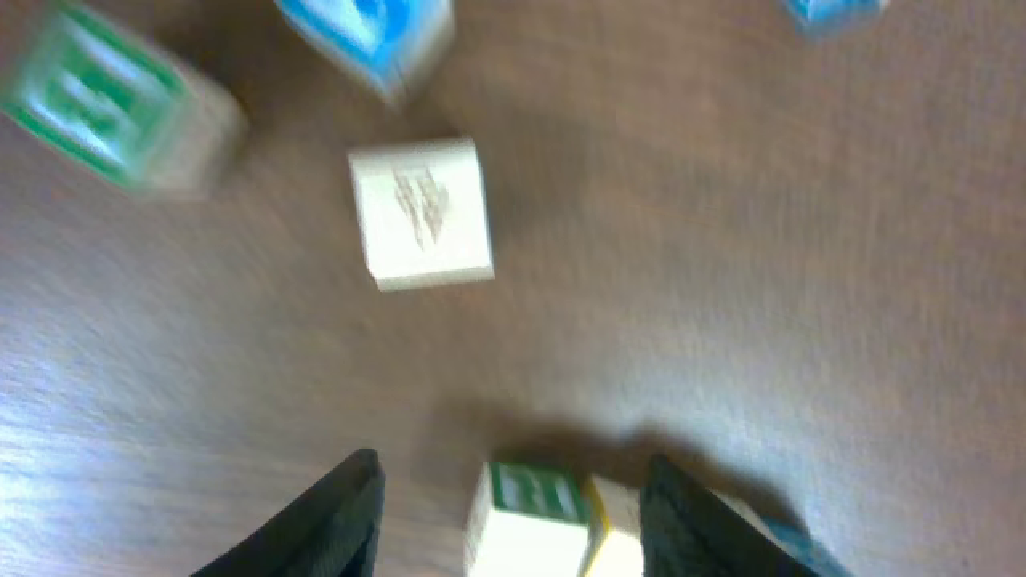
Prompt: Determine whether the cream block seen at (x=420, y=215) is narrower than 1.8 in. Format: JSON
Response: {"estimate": true}

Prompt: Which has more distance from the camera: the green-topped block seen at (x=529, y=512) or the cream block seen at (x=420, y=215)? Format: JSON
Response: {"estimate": "green-topped block"}

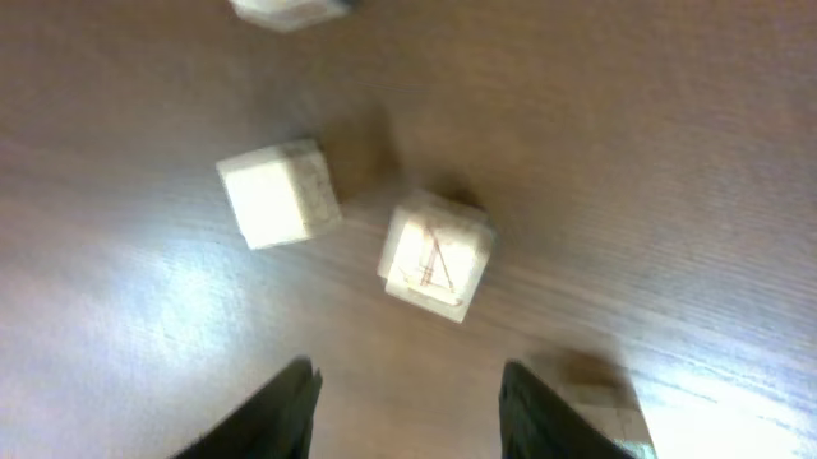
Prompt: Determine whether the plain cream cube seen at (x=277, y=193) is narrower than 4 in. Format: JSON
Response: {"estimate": true}

